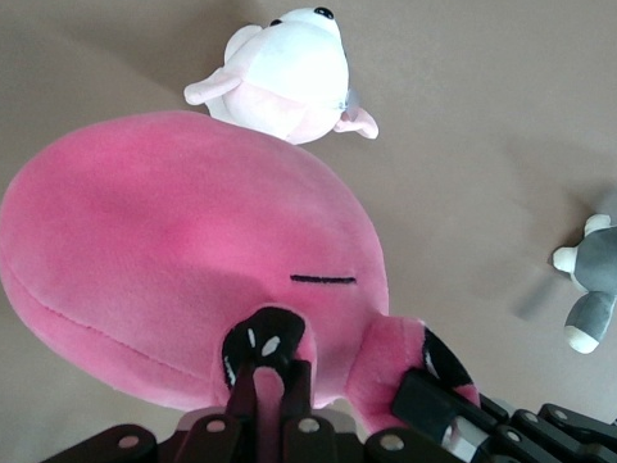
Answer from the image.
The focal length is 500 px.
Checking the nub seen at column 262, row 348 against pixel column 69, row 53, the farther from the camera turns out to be pixel column 69, row 53.
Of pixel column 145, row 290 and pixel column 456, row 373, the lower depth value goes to pixel column 145, row 290.
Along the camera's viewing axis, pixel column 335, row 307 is 18.5 centimeters out.
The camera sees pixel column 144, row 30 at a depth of 46.6 centimeters.
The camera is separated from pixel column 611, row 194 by 77.4 centimeters.
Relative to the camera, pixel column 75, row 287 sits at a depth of 17.7 centimeters.
